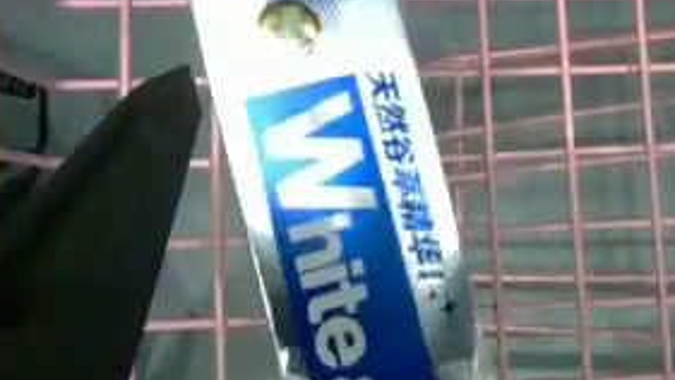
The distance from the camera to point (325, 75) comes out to 16.8cm.
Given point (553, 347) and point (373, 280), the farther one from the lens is point (553, 347).
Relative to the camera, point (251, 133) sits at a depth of 16.7cm.
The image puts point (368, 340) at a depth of 16.4cm.
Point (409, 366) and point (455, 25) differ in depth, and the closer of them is point (409, 366).
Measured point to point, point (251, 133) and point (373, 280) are 4.0cm apart.
